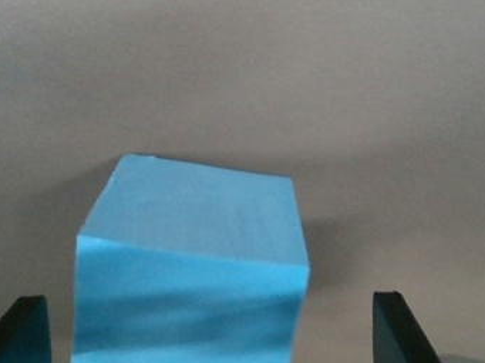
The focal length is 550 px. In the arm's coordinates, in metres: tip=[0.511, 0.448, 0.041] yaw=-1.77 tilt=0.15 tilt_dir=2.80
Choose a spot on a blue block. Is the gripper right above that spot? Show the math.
Blue block: at (188, 322)
Spot straight below the gripper: (211, 303)
Offset right in the image: about -0.005 m
Offset up in the image: about 0.009 m (measured parallel to the ground, though from here the point appears below the landing spot)
Image right, in the arm's axes = (cos(yaw), sin(yaw)) = (cos(-1.77), sin(-1.77)) = (-0.198, -0.980)
Image up, in the arm's axes = (-sin(yaw), cos(yaw)) = (0.980, -0.198)
Move = offset right * image right + offset up * image up = -0.005 * (-0.198, -0.980) + 0.009 * (0.980, -0.198) = (0.010, 0.003) m
New position = tip + move = (0.511, 0.448) + (0.010, 0.003) = (0.521, 0.451) m
Distance to move = sqrt(0.010^2 + 0.003^2) = 0.010 m
Lined up (within 0.02 m)? 0.010 < 0.02, so yes
